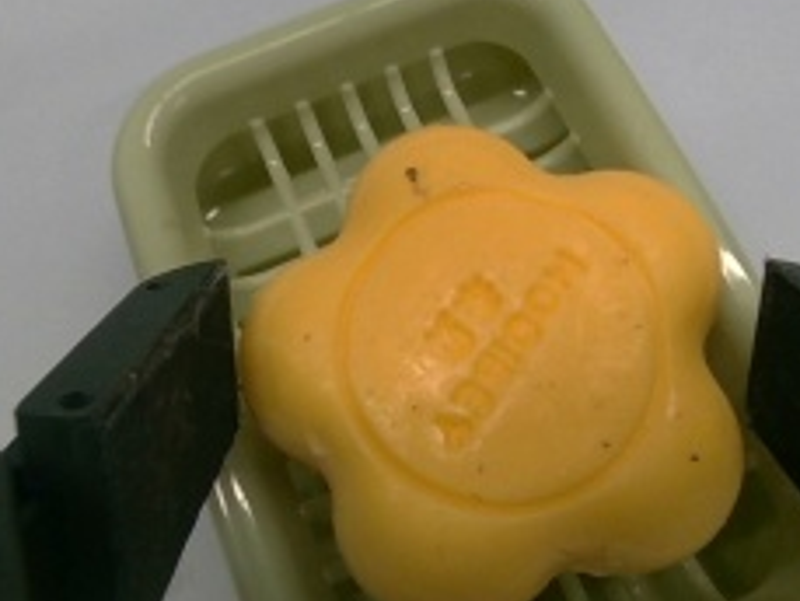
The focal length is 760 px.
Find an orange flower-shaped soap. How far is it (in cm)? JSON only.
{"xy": [476, 375], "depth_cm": 8.7}
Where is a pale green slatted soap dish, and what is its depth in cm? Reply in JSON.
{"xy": [466, 47], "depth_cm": 13.7}
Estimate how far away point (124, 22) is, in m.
0.168
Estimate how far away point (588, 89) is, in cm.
12.3
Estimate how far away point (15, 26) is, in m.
0.168
